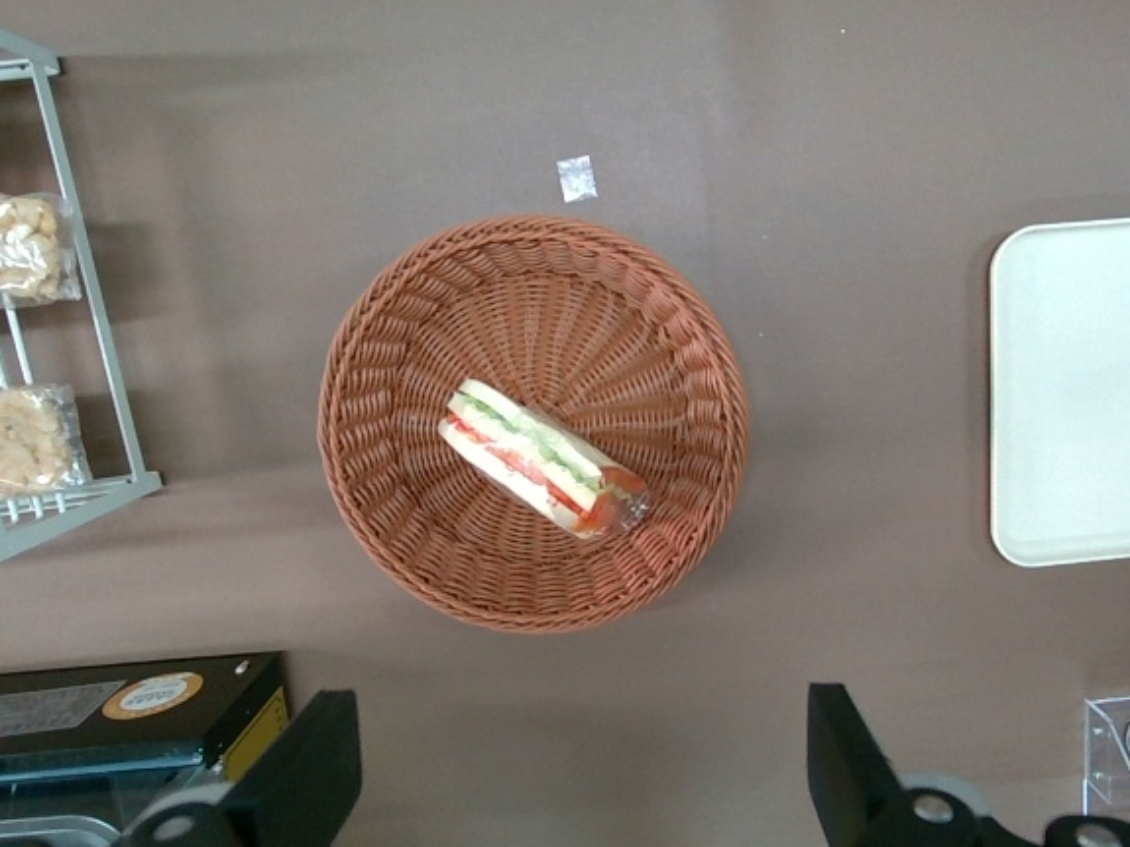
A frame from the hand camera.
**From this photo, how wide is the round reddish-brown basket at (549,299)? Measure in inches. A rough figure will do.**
Close to 12 in.

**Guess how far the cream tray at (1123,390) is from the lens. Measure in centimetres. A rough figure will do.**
Its depth is about 58 cm.

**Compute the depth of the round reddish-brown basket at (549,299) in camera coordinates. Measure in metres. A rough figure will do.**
Approximately 0.55 m.

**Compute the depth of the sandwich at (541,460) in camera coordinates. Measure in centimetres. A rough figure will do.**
49 cm.

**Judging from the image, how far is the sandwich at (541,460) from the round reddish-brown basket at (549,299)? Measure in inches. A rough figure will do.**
Estimated: 5 in.

